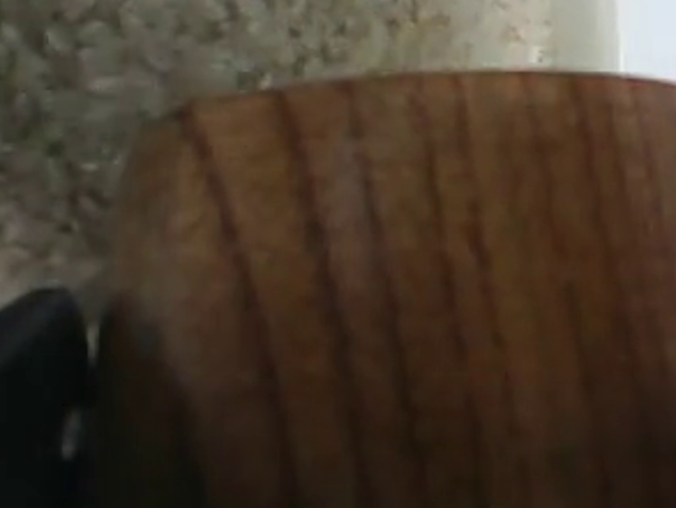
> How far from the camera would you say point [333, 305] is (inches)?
Around 3.4 in
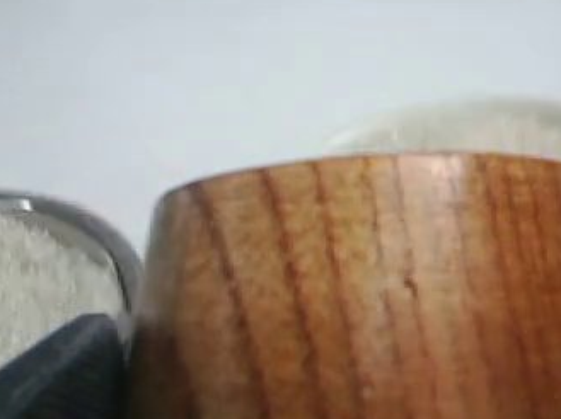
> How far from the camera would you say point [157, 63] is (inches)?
Around 19.0 in
